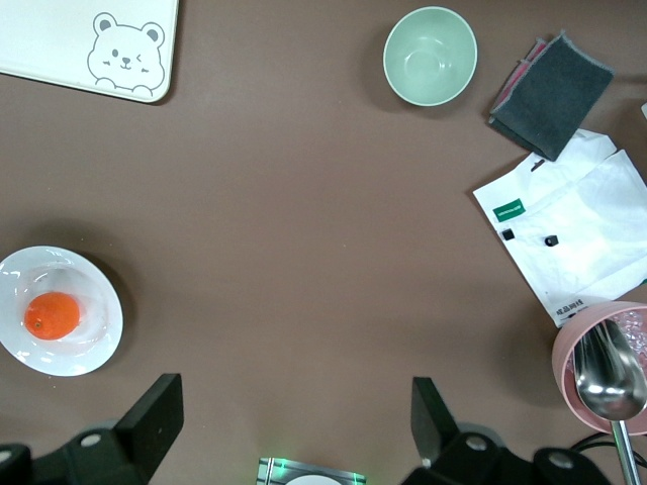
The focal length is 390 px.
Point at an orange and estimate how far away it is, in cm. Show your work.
Position in the image: (53, 313)
Opposite edges: (52, 292), (52, 338)
Apparent size = 338 - 292 = 46 px
Real size ≈ 7.3 cm
Distance from the camera = focal length · real size / apparent size = 390 · 7.3 / 46 = 61.9 cm
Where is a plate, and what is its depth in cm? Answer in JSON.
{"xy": [36, 270], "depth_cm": 63.6}
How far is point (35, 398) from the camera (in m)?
0.706
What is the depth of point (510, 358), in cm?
64.0
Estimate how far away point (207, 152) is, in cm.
59.3
